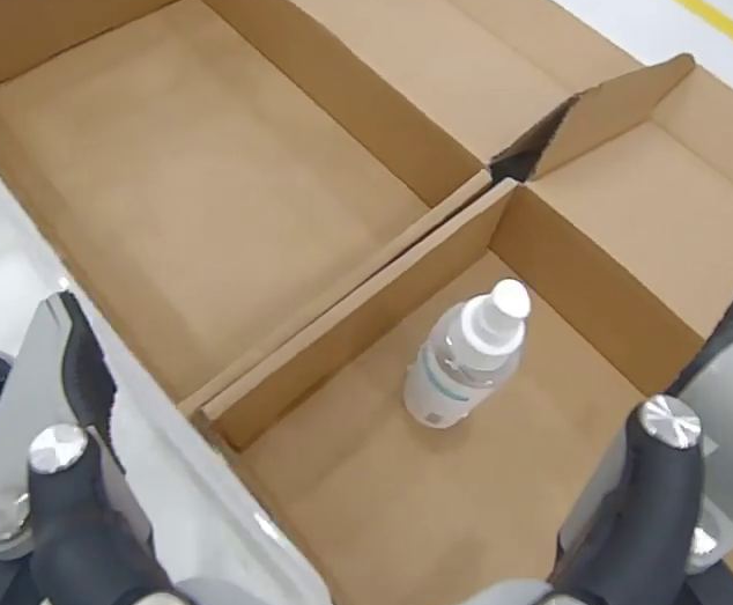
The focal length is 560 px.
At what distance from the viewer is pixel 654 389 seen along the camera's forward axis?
12.77 inches

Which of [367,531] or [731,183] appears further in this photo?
[731,183]

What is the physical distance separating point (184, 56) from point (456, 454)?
0.352 m

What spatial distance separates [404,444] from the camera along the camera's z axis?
0.314 m

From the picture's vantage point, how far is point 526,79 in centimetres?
44.3

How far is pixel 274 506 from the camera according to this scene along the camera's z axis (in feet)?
0.967

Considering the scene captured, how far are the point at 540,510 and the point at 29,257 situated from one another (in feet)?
1.101

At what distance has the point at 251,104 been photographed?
15.91 inches

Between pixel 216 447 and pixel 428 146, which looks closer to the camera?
pixel 216 447

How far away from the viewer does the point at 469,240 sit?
0.326 meters

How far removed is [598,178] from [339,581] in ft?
0.897

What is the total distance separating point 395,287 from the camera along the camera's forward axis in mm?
293

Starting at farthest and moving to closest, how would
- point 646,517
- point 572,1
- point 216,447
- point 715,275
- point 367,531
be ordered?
point 572,1
point 715,275
point 367,531
point 216,447
point 646,517

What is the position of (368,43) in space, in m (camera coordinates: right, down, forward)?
(-0.003, -0.174, 0.359)

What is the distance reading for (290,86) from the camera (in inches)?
16.29

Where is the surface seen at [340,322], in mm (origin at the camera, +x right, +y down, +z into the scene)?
(-16, 9, 273)

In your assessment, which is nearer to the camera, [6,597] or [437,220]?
[6,597]

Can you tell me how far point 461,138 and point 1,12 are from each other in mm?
324

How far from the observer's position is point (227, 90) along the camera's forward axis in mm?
408

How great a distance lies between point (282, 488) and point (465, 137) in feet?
0.730

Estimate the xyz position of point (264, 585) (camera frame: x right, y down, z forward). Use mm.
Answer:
(-52, 137, 282)

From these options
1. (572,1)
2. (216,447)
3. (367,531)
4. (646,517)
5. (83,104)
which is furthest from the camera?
(572,1)

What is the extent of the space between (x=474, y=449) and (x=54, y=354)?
0.252m
